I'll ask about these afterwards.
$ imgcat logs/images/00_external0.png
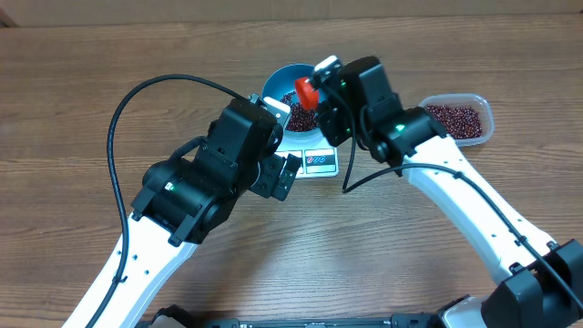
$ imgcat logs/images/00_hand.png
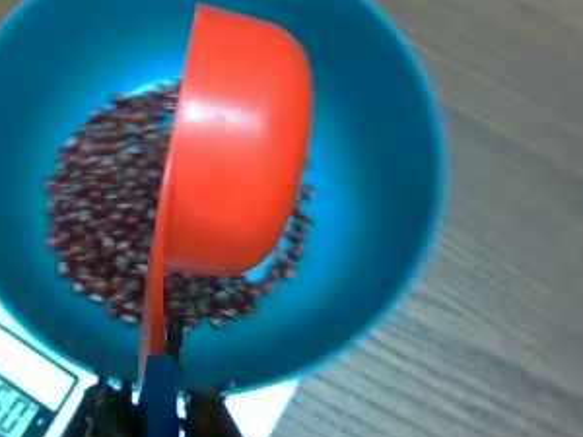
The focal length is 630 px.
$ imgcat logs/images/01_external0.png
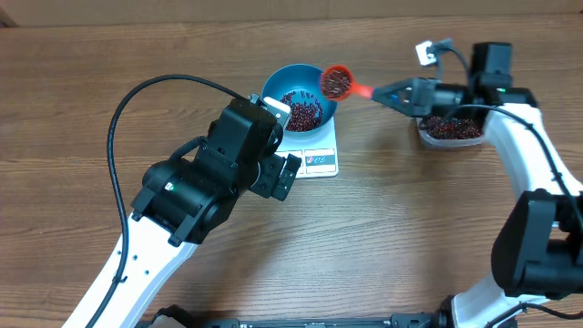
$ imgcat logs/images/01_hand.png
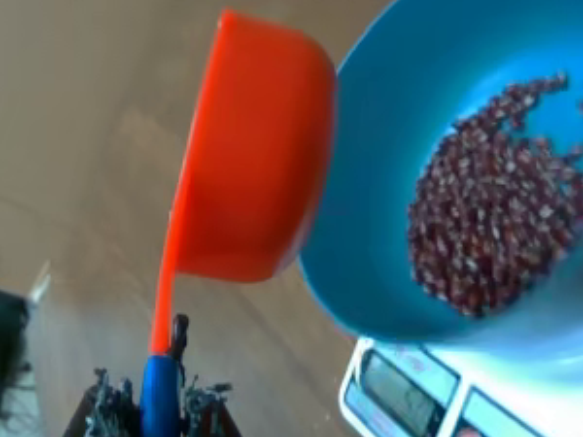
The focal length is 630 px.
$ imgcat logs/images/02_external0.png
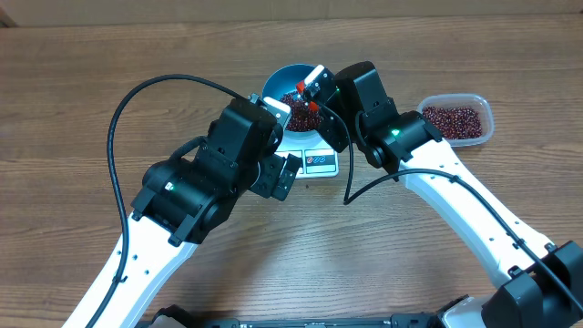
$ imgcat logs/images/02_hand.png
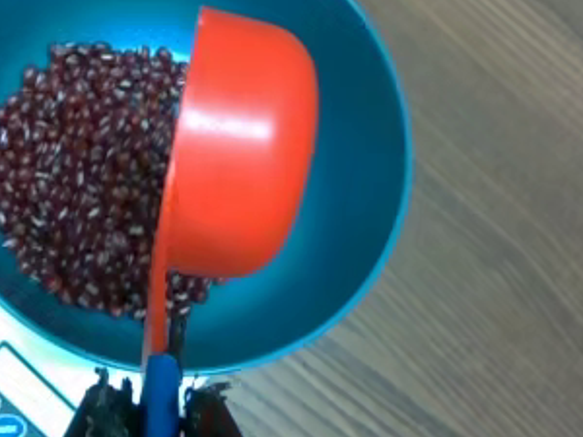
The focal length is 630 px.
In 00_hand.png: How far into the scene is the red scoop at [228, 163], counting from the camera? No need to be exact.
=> 127mm
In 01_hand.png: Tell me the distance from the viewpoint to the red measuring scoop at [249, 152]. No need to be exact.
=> 127mm
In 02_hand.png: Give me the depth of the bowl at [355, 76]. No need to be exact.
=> 250mm
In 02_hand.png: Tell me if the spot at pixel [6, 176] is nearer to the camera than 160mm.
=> No
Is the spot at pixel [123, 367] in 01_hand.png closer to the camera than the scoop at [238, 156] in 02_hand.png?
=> No
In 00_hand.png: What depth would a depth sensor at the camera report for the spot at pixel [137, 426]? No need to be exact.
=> 77mm
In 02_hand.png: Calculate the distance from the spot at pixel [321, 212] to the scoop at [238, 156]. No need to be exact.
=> 134mm
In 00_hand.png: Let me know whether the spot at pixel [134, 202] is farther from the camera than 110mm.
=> Yes
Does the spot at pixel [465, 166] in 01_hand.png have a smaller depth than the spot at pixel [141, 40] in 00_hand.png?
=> No
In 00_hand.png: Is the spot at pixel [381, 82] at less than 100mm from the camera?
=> No
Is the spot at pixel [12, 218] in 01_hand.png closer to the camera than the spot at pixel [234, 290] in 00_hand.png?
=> No
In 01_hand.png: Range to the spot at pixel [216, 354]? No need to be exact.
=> 531mm
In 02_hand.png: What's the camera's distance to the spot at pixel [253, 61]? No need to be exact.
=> 135mm
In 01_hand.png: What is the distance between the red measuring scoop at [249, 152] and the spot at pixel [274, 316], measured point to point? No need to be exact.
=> 367mm
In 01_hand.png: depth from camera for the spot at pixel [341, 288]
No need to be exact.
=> 298mm
